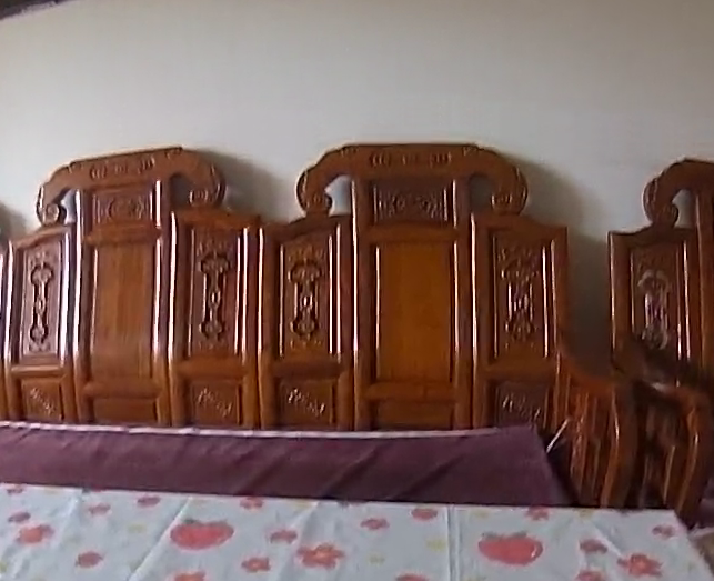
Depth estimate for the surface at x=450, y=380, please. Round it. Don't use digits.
one hundred fifty-one centimetres

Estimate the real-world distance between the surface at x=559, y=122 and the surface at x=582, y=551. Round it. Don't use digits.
one hundred nine centimetres

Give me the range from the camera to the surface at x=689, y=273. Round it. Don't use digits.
one hundred forty-seven centimetres

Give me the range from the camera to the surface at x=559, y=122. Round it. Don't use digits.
one hundred fifty-five centimetres

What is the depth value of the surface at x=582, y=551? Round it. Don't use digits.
seventy-five centimetres

